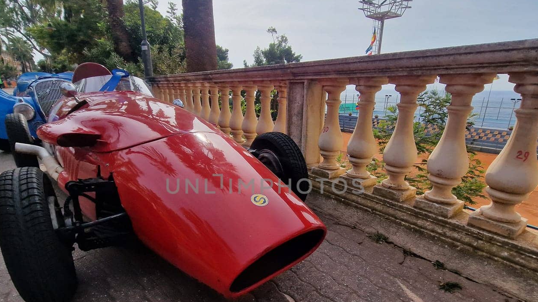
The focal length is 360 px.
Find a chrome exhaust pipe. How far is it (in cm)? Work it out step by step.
Position in the image: (42, 158)
Edges: (16, 142), (60, 172)
Apparent size = √((60 − 16)² + (172 − 142)²) = 53 px
True size ≈ 31.2 cm
Distance = focal length × true size / apparent size = 360 × 31.2 / 53 = 211.9 cm
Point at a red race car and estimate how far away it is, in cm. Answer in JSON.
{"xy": [148, 192], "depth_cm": 146.2}
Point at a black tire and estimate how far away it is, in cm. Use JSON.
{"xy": [32, 239], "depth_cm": 139.7}
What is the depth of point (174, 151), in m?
1.540
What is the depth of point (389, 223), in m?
2.154
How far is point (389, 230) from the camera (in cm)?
212.5
